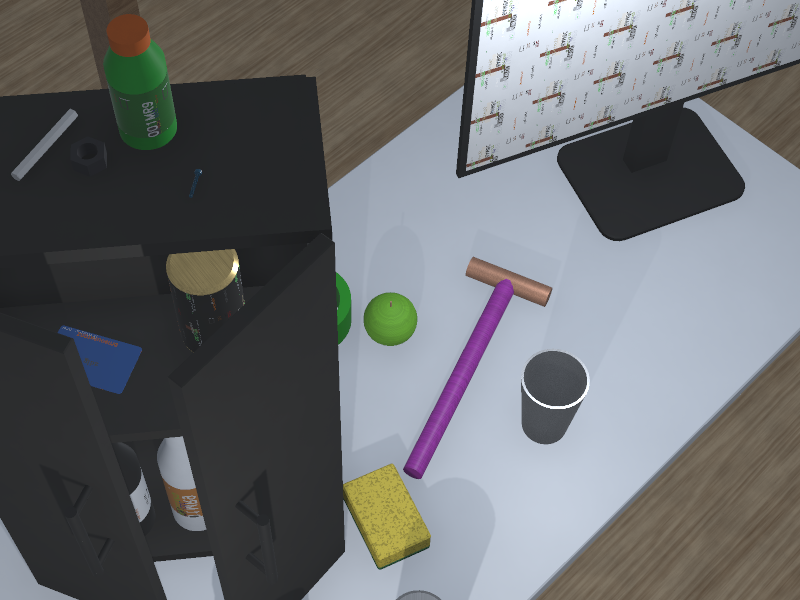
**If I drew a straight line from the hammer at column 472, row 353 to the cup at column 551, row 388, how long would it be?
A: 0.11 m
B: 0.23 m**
A: 0.11 m

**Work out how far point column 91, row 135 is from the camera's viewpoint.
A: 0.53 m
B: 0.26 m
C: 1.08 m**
C: 1.08 m

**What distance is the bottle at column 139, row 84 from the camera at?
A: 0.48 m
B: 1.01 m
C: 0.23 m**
B: 1.01 m

